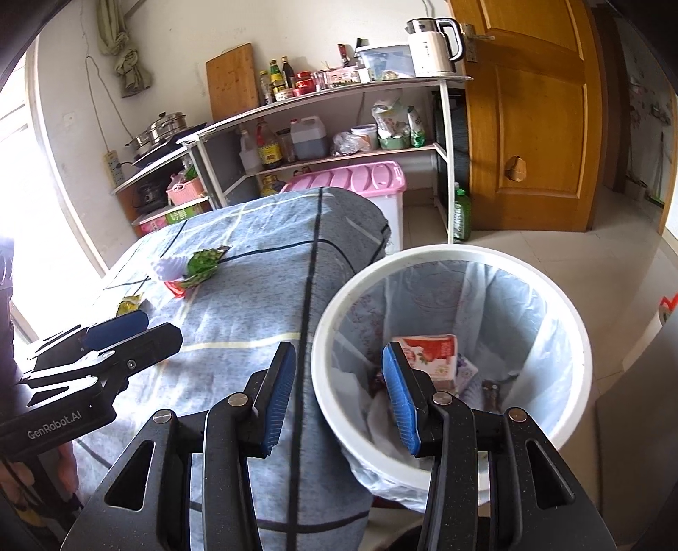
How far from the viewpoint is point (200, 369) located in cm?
21.1

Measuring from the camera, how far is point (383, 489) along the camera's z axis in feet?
0.394

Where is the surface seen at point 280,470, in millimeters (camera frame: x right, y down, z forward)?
(-37, 122, 137)

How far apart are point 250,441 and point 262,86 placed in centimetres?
149.1

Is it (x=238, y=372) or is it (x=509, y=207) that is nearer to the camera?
(x=238, y=372)

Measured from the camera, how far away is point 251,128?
3.638 feet

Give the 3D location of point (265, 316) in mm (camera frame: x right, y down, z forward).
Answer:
(-71, 31, 248)

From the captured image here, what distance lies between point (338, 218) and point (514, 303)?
28.3 cm

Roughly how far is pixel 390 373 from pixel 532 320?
220 mm

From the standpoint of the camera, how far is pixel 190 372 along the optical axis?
21.0cm

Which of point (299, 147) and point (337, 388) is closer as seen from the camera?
point (337, 388)

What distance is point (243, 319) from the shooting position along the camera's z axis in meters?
0.251

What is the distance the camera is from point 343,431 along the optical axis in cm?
15.0

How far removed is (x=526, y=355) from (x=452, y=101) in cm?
124.4

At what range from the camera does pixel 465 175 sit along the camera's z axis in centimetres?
101.2

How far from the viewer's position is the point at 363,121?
3.749 ft

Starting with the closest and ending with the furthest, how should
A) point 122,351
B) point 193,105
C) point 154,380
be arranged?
point 122,351
point 154,380
point 193,105

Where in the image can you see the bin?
(568, 321)
